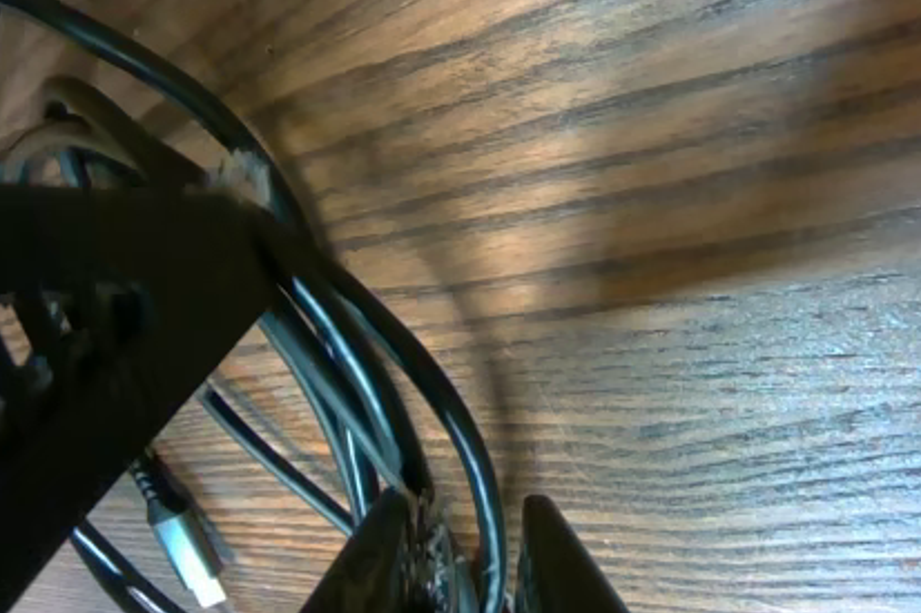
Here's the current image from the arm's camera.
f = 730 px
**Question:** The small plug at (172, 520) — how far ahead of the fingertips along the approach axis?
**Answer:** Roughly 7.2cm.

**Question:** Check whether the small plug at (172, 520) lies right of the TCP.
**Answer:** No.

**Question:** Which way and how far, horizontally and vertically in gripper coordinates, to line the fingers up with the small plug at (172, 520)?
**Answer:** Left 8.2cm and down 6.9cm.

